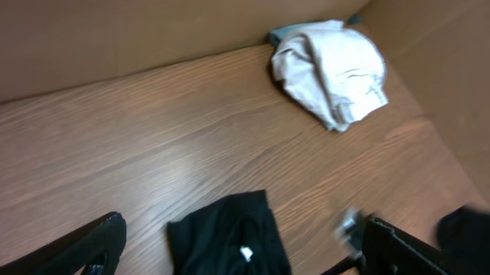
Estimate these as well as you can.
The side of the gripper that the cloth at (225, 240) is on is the left.
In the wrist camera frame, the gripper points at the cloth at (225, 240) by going down.
